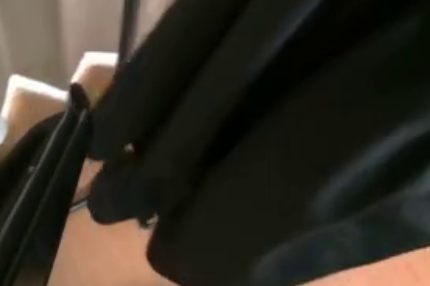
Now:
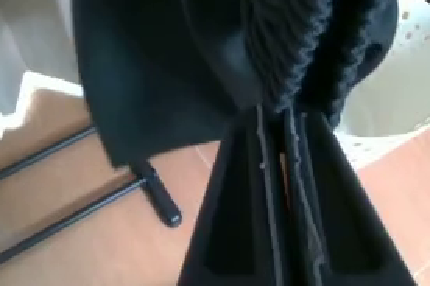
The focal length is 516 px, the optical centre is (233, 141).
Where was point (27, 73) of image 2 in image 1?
[13, 77]
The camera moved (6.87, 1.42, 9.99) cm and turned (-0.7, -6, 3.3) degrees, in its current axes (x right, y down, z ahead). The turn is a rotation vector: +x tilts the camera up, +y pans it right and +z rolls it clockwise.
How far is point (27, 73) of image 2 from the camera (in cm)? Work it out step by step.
In image 1: (13, 77)
Lens distortion: small
Corrected for the turn = (13, 77) rotated by (0.7, 6, -3.3) degrees = (71, 84)
Shift in x = 71 - 27 = 44 px
Pixels from centre = 71 - 233 = -162 px
Depth = (focal length × move right - pixels from centre × move ahead) / shift = (516 × 6.87 - (-162) × 9.99) / 44 = (3544.92 - (-1618.38)) / 44 = 5163.3 / 44 = 117.3 cm
